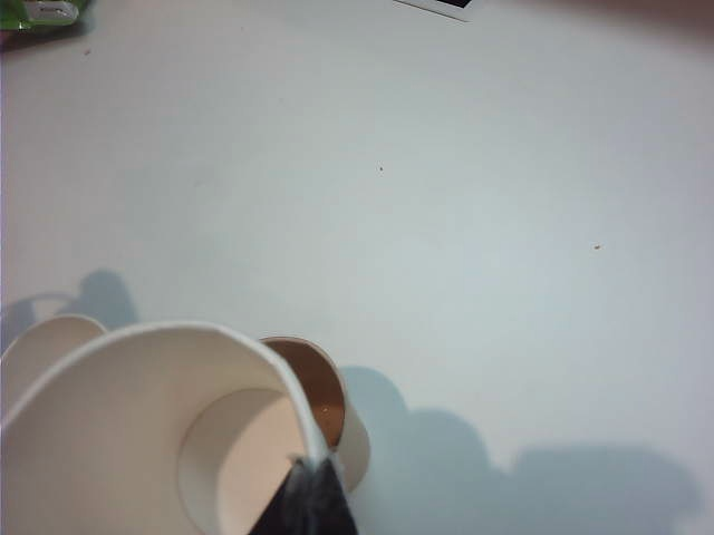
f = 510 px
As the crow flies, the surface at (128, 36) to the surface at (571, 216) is 517 millimeters.
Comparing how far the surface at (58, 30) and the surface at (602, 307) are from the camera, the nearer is the surface at (602, 307).
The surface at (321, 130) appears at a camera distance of 433 millimeters.
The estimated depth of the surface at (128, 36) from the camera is 573 millimeters.
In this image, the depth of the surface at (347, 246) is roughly 370 millimeters.
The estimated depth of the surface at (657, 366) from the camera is 284 millimeters.
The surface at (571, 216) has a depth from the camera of 340 millimeters.
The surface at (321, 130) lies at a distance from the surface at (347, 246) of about 121 millimeters.
